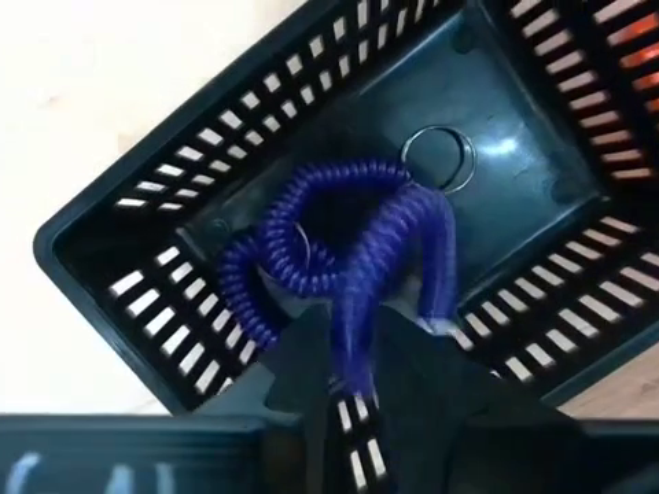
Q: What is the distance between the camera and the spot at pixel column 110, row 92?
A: I'd estimate 14.5 cm.
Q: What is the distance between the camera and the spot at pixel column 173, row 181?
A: I'd estimate 11.9 cm.
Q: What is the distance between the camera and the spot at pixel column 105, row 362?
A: I'd estimate 16.3 cm.
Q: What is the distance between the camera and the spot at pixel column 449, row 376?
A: I'd estimate 7.1 cm.
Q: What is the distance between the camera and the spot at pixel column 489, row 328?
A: I'd estimate 13.6 cm.
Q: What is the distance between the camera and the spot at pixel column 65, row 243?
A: I'd estimate 10.0 cm.
